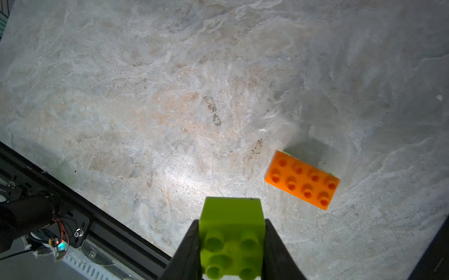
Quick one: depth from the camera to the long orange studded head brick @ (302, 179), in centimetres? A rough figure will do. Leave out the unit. 15
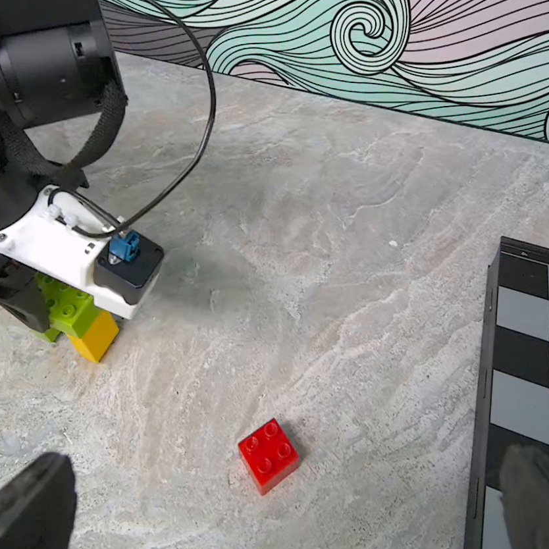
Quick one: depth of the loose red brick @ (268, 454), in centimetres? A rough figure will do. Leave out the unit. 30
